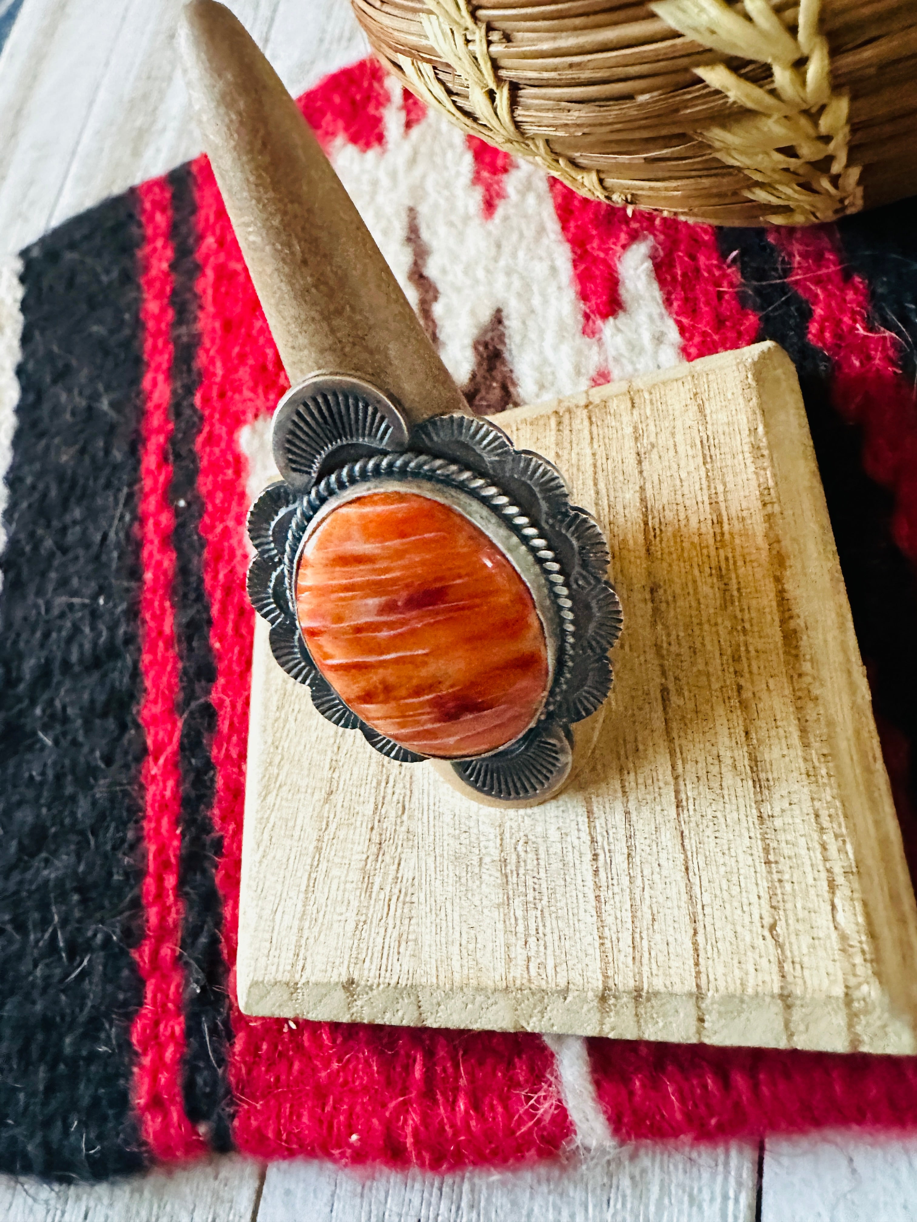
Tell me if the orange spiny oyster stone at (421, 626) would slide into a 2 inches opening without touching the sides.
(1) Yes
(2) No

(1) Yes

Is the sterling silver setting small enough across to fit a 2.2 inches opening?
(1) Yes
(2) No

(1) Yes

